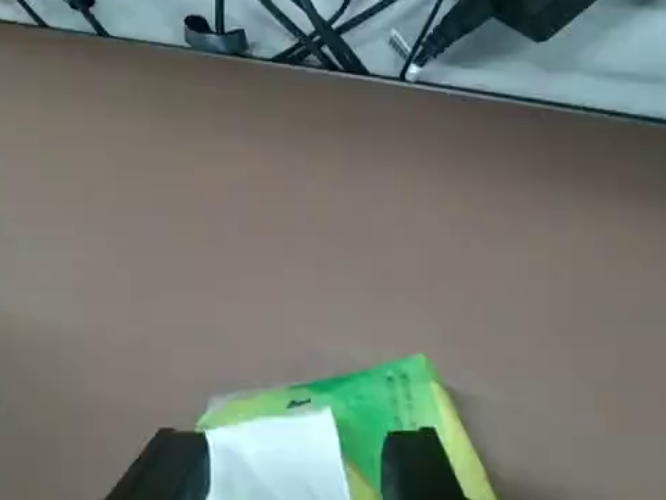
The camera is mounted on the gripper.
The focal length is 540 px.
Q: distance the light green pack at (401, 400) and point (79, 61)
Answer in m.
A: Just about 0.330 metres.
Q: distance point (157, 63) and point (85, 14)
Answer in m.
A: Just about 0.088 metres.
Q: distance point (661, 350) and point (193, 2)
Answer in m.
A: Just about 0.355 metres.
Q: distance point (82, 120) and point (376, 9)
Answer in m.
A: Just about 0.200 metres.
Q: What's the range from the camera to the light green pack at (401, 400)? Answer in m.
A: I'd say 0.186 metres.
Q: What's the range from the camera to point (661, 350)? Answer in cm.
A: Around 22.6 centimetres.
